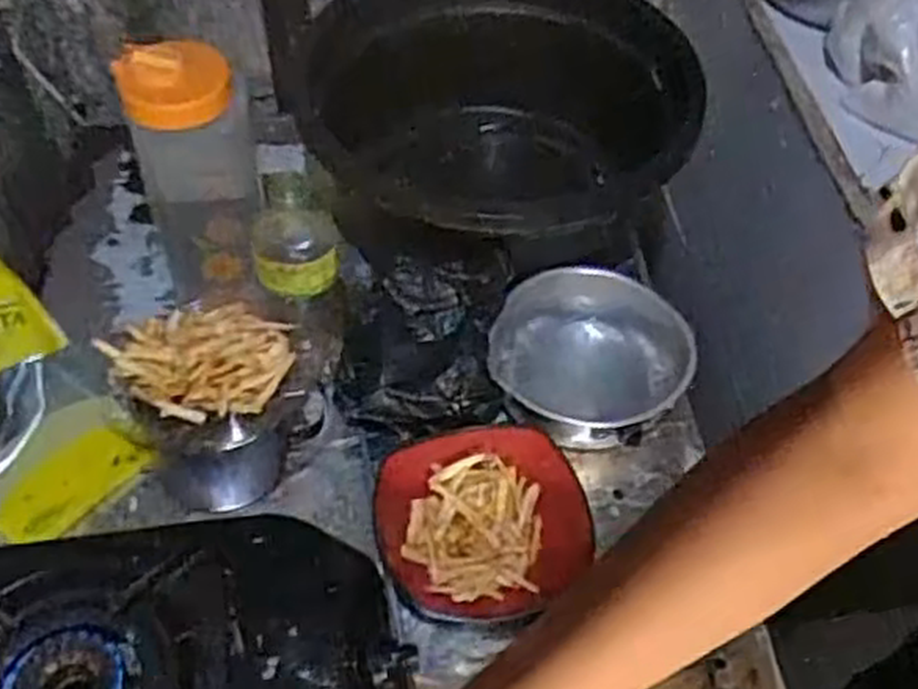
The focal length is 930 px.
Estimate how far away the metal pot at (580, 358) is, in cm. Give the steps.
Edge pixels: (487, 358), (697, 358)
Physical size ≈ 21.0 cm
Apparent size = 697 - 487 = 210 px
Distance from the camera = focal length × physical size / apparent size = 930 × 21.0 / 210 = 93.0 cm
